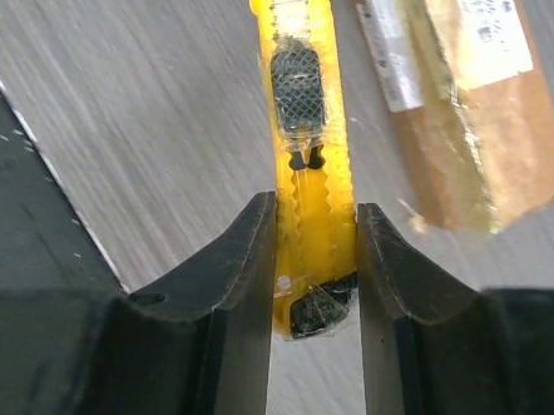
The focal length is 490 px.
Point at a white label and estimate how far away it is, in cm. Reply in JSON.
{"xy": [495, 53], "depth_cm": 29.1}
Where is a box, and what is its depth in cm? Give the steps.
Pixel: (440, 5)
Opposite edges: (386, 97), (535, 50)
Apparent size = sqrt((535 - 386)^2 + (97 - 50)^2) = 156 px
Real size: about 9.6 cm
Depth = focal length * real size / apparent size = 490 * 9.6 / 156 = 30.2 cm
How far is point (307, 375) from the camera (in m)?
0.31
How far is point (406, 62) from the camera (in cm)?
29.3
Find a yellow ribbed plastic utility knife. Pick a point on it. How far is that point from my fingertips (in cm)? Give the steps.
Where the fingertips would meet: pixel (317, 212), depth: about 14.9 cm
Yellow ribbed plastic utility knife: pixel (317, 278), depth: about 13.5 cm
Ahead = object depth - fingertip depth = 13.5 - 14.9 = -1.4 cm
Right of the fingertips: about 0.0 cm
Down from the fingertips: about 1.7 cm
Total distance = sqrt(ahead^2 + right^2 + down^2) = sqrt((-1.4)^2 + 0.0^2 + 1.7^2) = 2.2 cm
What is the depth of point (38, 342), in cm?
3.1
